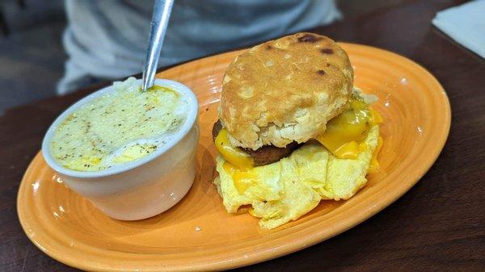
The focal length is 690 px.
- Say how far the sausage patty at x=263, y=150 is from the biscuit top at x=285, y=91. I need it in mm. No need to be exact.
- 38 millimeters
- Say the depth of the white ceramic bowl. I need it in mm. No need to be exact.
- 386 millimeters
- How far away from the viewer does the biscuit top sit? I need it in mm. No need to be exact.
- 387 millimeters
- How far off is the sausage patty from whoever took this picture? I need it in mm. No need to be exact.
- 401 millimeters
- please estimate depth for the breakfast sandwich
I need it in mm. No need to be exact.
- 386 millimeters
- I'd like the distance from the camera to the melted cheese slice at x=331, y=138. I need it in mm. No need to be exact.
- 403 millimeters
